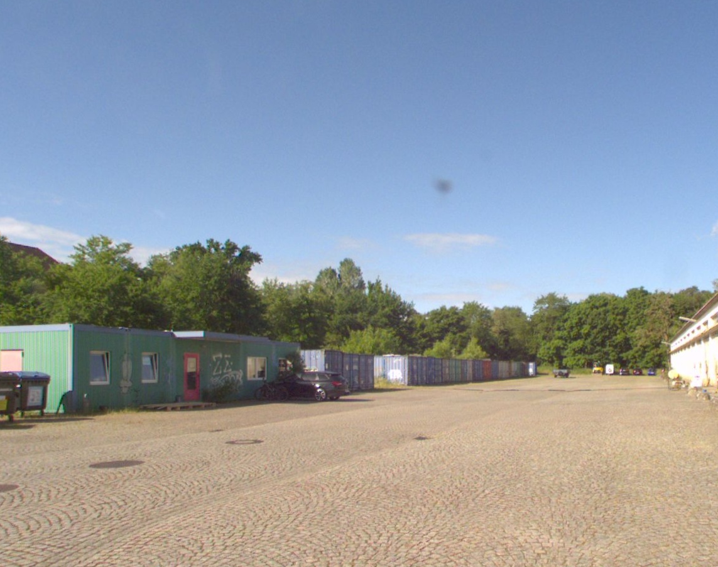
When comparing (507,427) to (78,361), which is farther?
(78,361)

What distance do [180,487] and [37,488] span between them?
1852mm

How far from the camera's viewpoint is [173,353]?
85.4 feet

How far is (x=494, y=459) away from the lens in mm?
9671

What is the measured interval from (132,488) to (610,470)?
6.68 meters

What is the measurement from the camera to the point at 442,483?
7815 mm

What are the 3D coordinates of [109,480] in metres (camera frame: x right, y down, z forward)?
(-3.52, 2.82, 8.93)

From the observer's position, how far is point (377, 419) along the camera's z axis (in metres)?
19.1

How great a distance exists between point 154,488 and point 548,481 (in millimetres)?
5206

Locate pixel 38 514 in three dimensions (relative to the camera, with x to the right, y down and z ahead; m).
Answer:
(-3.52, 2.56, 6.98)

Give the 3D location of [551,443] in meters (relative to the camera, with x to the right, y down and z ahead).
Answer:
(3.84, 3.15, 11.50)

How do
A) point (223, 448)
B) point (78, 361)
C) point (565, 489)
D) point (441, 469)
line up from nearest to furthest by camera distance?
point (565, 489) < point (441, 469) < point (223, 448) < point (78, 361)

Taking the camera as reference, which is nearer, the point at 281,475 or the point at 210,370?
the point at 281,475

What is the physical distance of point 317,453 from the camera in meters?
11.4

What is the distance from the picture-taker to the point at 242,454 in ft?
37.1

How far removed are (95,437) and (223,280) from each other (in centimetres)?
4760

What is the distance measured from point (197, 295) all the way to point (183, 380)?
114 feet

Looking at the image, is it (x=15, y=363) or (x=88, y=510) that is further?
(x=15, y=363)

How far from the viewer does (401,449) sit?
12005 mm

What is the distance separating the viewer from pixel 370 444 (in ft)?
42.1

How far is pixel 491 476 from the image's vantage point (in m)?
8.19

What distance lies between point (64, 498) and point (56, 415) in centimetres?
1465

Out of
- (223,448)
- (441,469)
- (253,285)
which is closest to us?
(441,469)
